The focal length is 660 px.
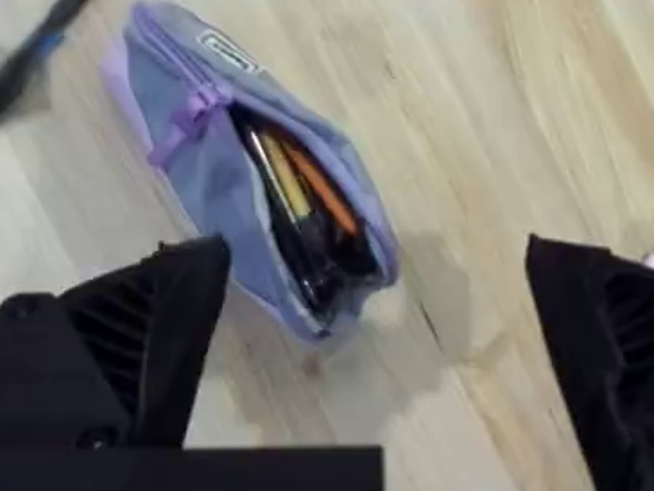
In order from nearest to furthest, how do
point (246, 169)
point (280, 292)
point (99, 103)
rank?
point (246, 169), point (280, 292), point (99, 103)

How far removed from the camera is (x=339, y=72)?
17.32 inches

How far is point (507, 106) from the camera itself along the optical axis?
457mm

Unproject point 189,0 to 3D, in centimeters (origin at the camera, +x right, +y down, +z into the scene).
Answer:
(-9.0, -16.0, 42.6)

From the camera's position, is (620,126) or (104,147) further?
(620,126)

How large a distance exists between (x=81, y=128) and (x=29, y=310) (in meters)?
0.299

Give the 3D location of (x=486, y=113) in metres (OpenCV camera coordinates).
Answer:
(0.113, -0.094, 0.455)

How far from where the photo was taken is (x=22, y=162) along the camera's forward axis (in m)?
0.413

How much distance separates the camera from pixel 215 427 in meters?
0.432

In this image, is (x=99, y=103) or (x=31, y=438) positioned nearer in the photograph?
(x=31, y=438)

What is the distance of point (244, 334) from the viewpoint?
17.06 inches

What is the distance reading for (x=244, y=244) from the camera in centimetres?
35.3

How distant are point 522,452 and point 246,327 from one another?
0.212 meters

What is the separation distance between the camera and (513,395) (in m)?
0.459

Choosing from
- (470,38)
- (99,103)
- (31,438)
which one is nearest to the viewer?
(31,438)

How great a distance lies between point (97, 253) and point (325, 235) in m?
0.142

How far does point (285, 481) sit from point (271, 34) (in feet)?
1.238

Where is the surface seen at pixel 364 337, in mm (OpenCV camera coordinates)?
(26, 62, 444)

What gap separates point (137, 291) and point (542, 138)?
0.373m

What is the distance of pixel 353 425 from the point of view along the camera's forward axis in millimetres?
444

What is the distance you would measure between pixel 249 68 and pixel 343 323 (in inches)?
6.24

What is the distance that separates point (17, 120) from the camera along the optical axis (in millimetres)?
413

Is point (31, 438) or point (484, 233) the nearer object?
point (31, 438)
